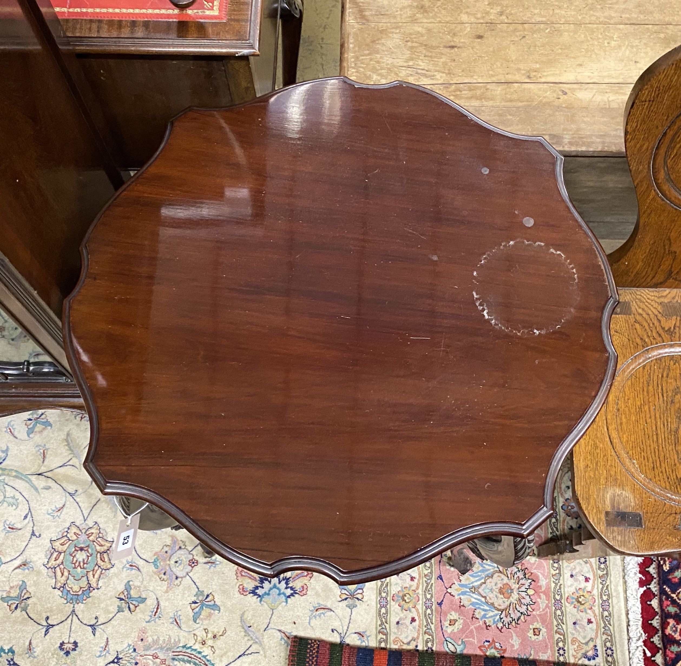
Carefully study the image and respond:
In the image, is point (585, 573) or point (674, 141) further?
point (585, 573)

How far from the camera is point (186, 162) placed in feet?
2.92

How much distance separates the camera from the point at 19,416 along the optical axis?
4.53 feet

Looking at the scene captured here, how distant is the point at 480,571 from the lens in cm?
127

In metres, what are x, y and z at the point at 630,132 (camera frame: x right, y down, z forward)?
(0.41, -0.28, 0.79)

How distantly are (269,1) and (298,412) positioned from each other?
849 millimetres

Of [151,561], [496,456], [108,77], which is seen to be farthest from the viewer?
[151,561]

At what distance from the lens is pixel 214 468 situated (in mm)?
730

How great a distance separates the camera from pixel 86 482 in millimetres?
1323

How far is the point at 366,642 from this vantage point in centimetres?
122

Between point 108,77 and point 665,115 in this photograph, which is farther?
point 108,77

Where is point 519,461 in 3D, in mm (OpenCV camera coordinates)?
(233, 167, 737)

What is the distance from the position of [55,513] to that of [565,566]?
1.17m

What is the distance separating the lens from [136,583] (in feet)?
4.11

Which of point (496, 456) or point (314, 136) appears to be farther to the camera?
point (314, 136)

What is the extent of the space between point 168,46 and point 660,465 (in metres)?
1.09

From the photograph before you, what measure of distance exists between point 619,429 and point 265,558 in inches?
23.9

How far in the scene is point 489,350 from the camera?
0.78 meters

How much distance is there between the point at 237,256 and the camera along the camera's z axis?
83cm

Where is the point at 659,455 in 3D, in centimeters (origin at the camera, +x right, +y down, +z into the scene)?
(52, 20, 92)

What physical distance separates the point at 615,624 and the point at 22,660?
1.28 meters

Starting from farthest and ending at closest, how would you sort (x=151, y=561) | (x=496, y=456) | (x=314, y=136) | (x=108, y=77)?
(x=151, y=561) → (x=108, y=77) → (x=314, y=136) → (x=496, y=456)

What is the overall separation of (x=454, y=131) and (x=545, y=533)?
75 cm
